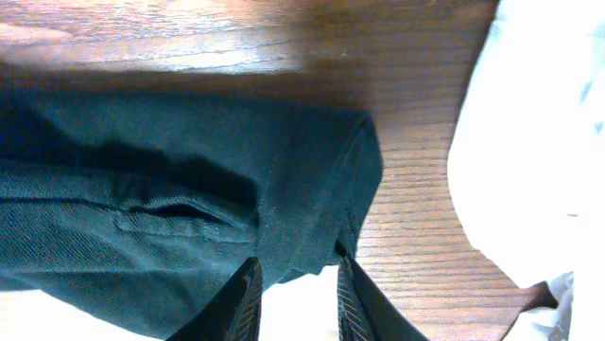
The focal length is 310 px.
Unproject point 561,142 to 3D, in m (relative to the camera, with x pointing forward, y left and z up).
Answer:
(0.105, -0.090, 0.009)

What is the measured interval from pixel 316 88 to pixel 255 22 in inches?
1.25

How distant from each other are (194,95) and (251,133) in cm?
3.0

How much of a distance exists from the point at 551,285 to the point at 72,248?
0.220 m

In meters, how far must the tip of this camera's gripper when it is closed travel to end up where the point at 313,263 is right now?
0.022

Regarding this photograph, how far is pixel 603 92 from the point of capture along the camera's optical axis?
0.093 meters

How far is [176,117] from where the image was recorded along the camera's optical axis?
0.110 metres

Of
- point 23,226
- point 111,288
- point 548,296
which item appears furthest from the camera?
point 548,296

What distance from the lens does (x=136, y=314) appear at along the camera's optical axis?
13.5 cm

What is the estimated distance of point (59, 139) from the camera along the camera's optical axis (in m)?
0.110

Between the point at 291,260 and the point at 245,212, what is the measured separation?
0.082 ft

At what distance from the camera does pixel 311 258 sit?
114mm

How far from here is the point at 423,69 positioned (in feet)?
0.373

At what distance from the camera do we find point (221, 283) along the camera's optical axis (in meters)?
0.137

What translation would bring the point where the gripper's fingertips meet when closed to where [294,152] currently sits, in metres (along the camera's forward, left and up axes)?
(0.012, 0.002, 0.040)

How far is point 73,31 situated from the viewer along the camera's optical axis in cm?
11.0

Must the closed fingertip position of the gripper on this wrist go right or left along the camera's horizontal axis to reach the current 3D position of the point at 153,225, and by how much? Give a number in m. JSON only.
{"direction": "left", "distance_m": 0.051}

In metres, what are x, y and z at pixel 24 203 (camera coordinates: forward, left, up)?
(0.103, 0.093, -0.012)

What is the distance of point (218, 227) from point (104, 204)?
0.039m

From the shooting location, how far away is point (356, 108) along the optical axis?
0.397 feet

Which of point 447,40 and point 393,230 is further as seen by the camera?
point 393,230

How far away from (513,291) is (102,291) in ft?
0.670

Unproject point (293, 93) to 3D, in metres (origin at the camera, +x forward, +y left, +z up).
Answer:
(0.119, 0.002, 0.029)

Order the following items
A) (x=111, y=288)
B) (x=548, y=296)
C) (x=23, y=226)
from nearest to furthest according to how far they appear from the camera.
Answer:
(x=23, y=226), (x=111, y=288), (x=548, y=296)

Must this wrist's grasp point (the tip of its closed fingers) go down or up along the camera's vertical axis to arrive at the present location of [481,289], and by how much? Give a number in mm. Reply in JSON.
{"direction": "down", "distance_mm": 31}

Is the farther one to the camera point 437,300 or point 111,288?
point 437,300
